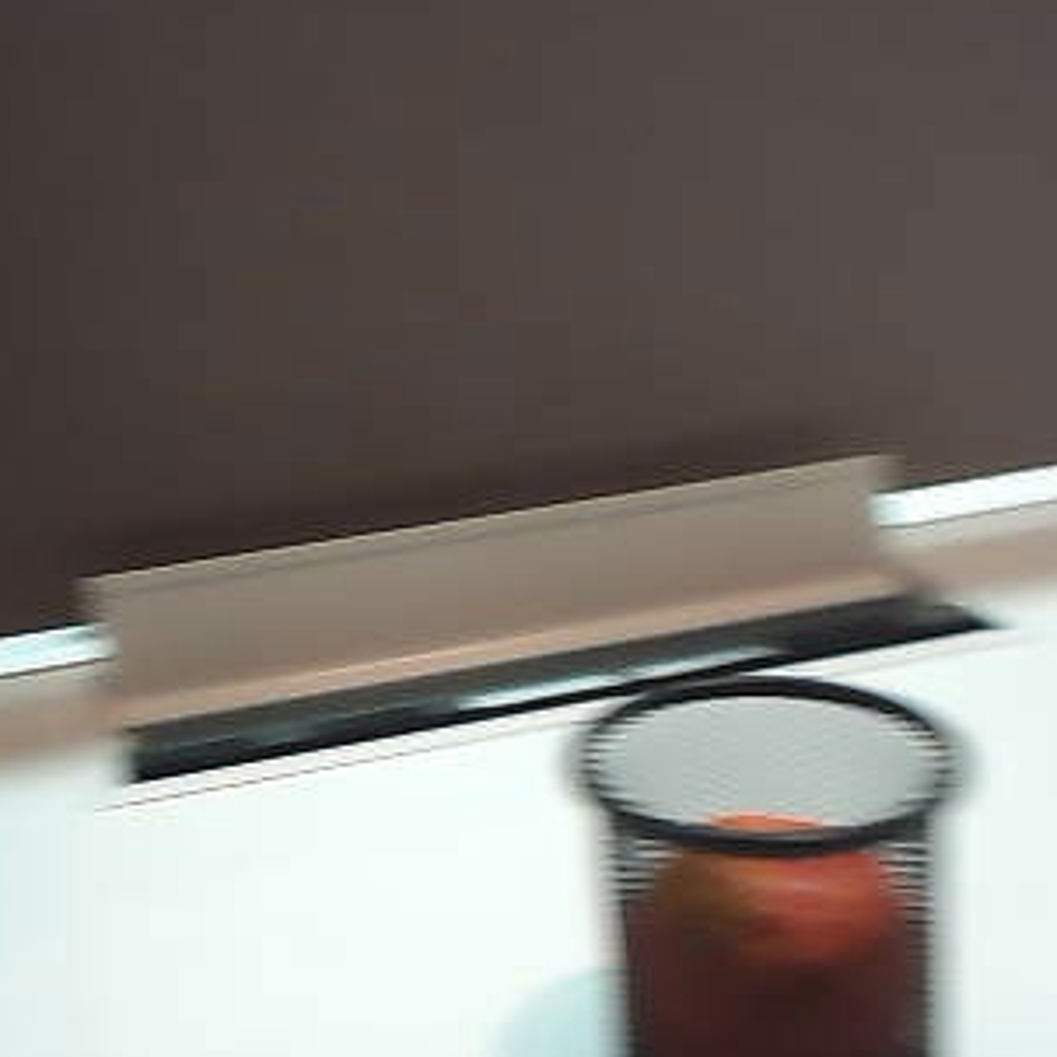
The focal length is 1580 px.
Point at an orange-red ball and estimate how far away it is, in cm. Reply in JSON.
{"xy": [771, 957], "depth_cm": 35.0}
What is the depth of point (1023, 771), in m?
0.554
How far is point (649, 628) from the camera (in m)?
0.712
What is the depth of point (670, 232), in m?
0.709
